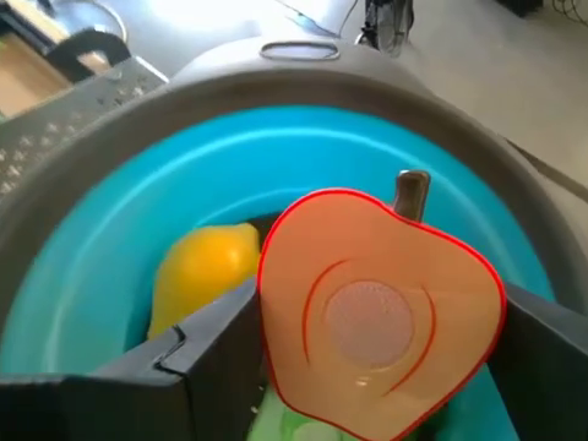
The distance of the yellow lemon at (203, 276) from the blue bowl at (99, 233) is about 4 centimeters.
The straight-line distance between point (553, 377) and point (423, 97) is 12 centimeters.
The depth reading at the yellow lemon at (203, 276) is 15 centimeters.
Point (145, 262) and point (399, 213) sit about 12 centimeters from each other.
